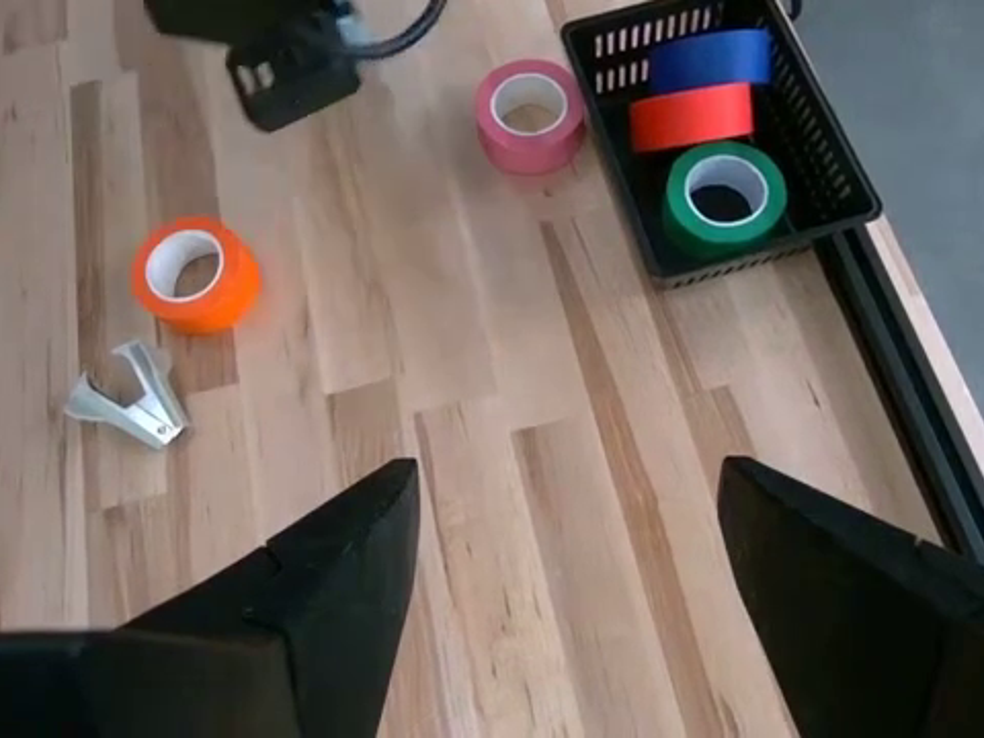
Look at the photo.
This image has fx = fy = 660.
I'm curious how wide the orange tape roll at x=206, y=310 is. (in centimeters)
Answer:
~6.5cm.
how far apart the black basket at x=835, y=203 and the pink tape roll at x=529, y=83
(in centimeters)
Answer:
~18.0cm.
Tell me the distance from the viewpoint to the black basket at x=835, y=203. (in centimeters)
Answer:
~32.8cm.
